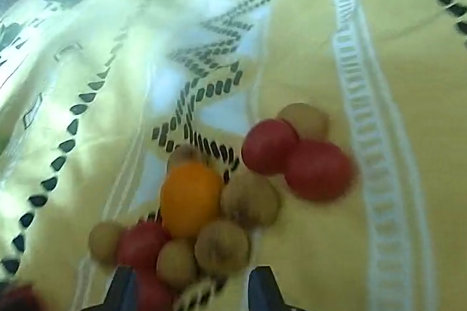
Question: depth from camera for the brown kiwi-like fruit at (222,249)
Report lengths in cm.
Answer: 15.7 cm

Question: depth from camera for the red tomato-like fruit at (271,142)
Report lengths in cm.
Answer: 16.8 cm

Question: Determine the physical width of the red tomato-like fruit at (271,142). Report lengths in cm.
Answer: 2.3 cm

